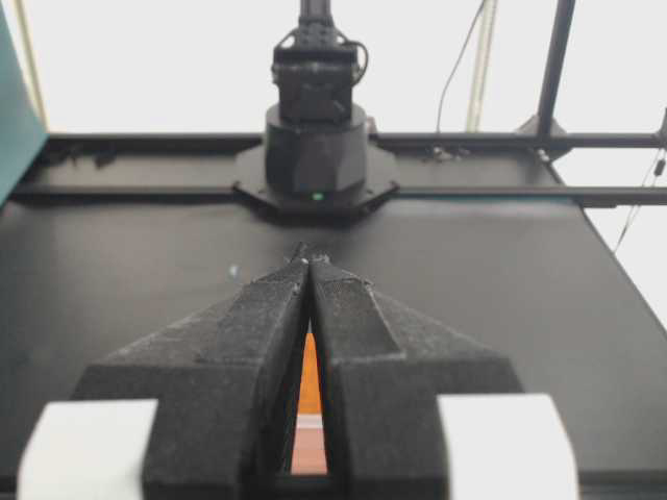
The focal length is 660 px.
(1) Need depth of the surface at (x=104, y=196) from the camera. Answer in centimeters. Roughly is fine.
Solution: 75 centimeters
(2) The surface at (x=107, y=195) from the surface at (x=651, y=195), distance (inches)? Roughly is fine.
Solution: 25 inches
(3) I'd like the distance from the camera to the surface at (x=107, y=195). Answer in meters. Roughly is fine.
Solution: 0.75 meters
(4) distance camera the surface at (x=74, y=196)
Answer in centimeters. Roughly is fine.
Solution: 75 centimeters
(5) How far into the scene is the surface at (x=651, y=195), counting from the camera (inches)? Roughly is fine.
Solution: 31 inches
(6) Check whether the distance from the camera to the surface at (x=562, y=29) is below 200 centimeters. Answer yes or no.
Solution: yes
